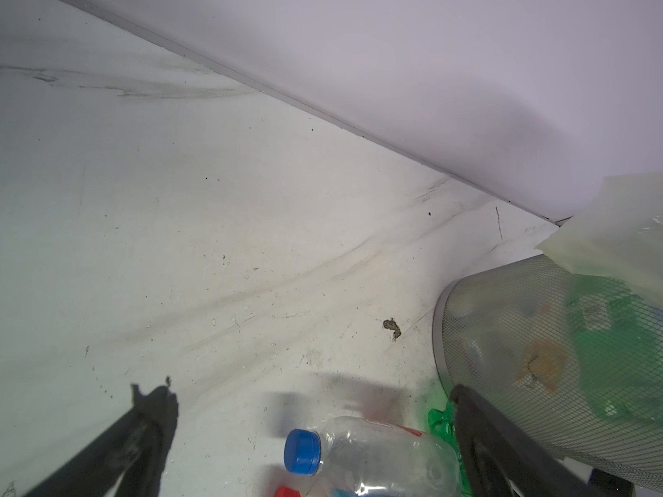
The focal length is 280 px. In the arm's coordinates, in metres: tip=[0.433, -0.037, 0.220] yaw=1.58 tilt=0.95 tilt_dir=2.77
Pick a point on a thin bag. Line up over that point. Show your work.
Thin bag: at (637, 224)
Going straight down, the gripper lands at: (218, 379)
Error right in the image ≈ 0.273 m
Error up in the image ≈ 0.109 m
Image right, in the arm's axes = (cos(yaw), sin(yaw)) = (cos(1.58), sin(1.58)) = (-0.009, 1.000)
Image up, in the arm's axes = (-sin(yaw), cos(yaw)) = (-1.000, -0.009)
Move = error right · image right + error up · image up = 0.273 · (-0.009, 1.000) + 0.109 · (-1.000, -0.009) = (-0.111, 0.272) m
Target = tip + move = (0.433, -0.037) + (-0.111, 0.272) = (0.322, 0.235) m
Length of the move = √((-0.111)² + 0.272²) = 0.294 m
Lined up already (within 0.02 m)? 0.294 ≥ 0.02, so no
